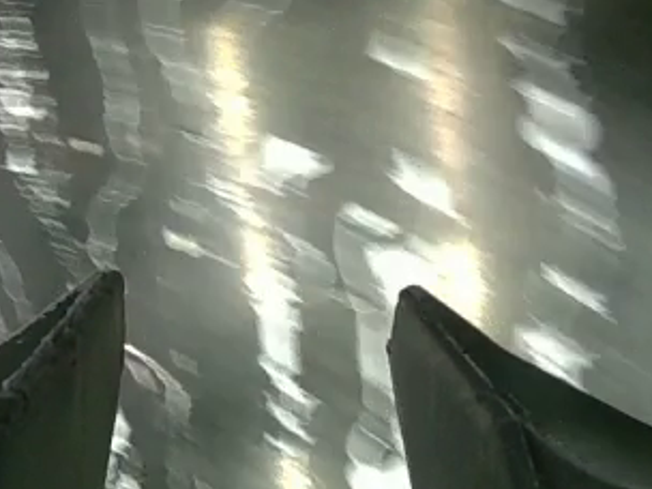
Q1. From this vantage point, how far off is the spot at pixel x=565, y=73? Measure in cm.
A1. around 20 cm

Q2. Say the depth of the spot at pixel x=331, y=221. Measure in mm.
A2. around 244 mm

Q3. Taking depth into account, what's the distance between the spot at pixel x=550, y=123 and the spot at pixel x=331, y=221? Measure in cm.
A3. around 7 cm

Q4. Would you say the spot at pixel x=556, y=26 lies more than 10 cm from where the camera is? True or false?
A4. true

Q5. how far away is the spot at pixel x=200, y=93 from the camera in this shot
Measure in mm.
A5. around 249 mm

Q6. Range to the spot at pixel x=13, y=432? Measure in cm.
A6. around 8 cm

